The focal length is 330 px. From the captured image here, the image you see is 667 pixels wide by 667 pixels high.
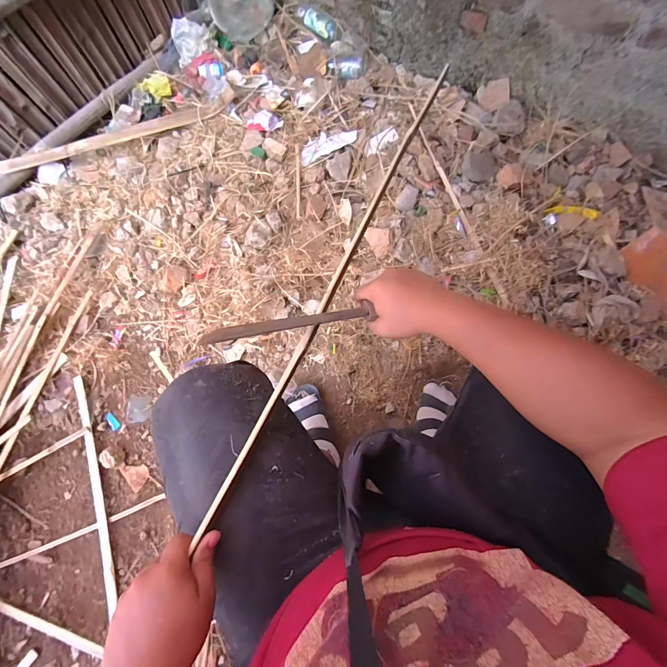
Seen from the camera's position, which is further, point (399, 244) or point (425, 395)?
point (399, 244)

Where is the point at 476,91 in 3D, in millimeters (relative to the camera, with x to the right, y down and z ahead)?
(451, -764, 1048)

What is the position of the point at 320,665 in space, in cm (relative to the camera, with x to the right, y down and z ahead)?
(-0.9, 22.6, 22.5)

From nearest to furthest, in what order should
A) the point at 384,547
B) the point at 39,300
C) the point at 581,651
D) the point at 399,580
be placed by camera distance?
the point at 581,651
the point at 399,580
the point at 384,547
the point at 39,300

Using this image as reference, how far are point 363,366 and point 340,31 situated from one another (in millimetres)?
1113

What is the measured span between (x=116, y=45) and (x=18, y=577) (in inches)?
59.03

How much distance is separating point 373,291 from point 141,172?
0.973m

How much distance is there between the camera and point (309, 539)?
0.390 metres

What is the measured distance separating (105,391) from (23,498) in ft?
0.957

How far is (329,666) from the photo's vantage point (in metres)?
0.225

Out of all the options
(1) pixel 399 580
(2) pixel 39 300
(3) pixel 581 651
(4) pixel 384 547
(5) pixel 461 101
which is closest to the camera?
(3) pixel 581 651

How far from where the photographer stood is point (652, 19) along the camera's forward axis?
0.769 meters

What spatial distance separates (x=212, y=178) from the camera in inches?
39.61

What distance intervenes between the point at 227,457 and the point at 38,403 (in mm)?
758

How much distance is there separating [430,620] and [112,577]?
79.5 cm

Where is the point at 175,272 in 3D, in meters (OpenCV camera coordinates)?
(-0.435, -0.168, 0.912)

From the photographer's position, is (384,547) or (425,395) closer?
(384,547)

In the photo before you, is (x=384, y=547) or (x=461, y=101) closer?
(x=384, y=547)

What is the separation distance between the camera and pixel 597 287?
79.2 cm

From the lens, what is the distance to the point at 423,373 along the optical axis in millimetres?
826

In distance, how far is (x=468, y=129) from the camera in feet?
3.225

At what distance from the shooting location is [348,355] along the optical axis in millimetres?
836

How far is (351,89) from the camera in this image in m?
1.048
